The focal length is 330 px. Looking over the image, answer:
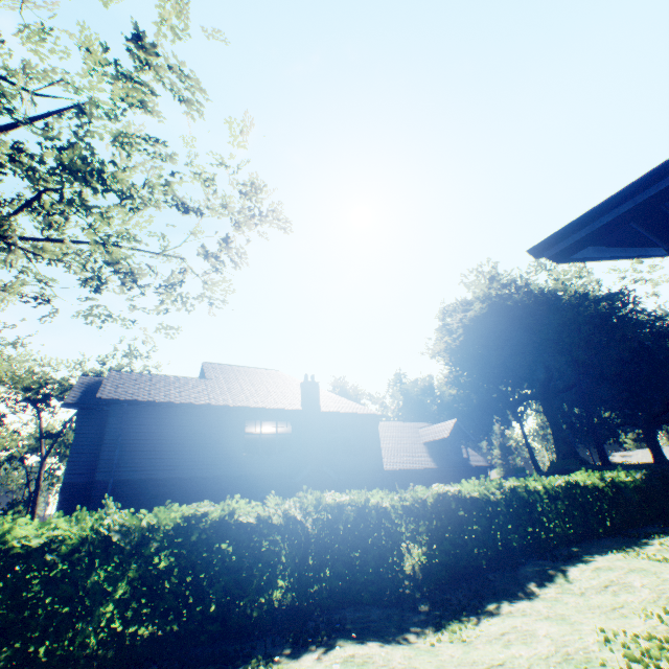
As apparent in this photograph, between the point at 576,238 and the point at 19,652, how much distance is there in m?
9.31

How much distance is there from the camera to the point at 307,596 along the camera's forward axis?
7598 mm

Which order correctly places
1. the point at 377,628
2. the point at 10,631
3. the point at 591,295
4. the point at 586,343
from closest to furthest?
the point at 10,631, the point at 377,628, the point at 591,295, the point at 586,343

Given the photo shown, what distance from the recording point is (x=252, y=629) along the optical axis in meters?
6.58

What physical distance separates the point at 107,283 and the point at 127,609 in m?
7.83

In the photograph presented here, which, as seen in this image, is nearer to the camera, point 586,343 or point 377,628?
point 377,628

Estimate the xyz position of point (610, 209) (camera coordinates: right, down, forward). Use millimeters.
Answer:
(2160, -976, 2613)

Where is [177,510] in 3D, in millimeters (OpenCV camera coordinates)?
(-3362, 3764, 7148)

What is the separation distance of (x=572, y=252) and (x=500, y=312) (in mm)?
45437

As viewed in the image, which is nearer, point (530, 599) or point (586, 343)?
point (530, 599)

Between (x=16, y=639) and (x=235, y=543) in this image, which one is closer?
(x=16, y=639)

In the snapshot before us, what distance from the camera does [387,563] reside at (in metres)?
8.61

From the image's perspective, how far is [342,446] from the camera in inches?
1125

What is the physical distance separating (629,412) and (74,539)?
7048 cm

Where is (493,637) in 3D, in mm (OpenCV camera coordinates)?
(2904, 5513, 6094)

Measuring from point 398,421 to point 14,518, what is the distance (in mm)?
60951

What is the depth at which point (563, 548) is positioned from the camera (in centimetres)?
1200

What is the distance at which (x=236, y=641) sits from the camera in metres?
6.27

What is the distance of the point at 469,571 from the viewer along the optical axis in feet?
31.8

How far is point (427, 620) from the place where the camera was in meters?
7.17

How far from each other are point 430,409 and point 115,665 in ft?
227

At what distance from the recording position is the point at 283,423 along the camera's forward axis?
22.1 m

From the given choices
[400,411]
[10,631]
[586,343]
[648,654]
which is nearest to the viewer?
[648,654]
